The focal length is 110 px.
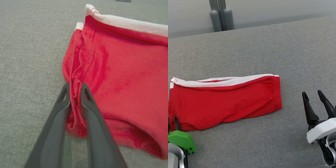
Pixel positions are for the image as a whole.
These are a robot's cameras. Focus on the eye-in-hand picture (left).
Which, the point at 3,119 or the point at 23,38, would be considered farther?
the point at 23,38

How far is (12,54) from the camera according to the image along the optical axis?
14.1 centimetres

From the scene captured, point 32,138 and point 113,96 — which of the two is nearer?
point 32,138

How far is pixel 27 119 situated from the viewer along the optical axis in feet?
0.330

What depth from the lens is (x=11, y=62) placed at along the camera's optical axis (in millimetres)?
134

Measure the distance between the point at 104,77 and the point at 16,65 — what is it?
105mm

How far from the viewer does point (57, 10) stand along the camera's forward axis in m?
0.217

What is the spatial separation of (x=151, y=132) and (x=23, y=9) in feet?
0.948

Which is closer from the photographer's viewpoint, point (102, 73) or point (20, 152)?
point (20, 152)

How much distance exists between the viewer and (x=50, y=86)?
4.69 inches

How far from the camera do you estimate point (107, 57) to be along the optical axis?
0.142 meters

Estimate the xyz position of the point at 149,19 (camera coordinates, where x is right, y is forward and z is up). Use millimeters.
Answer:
(118, 210, 117)

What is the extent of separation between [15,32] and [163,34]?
0.692ft

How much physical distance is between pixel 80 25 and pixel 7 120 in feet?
0.498

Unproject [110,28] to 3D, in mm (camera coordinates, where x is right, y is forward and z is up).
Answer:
(36, 156, 75)

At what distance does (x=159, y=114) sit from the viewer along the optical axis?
11.0cm

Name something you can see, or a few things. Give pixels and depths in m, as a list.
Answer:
- garment (144,81): 0.127 m

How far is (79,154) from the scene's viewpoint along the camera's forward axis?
91 millimetres
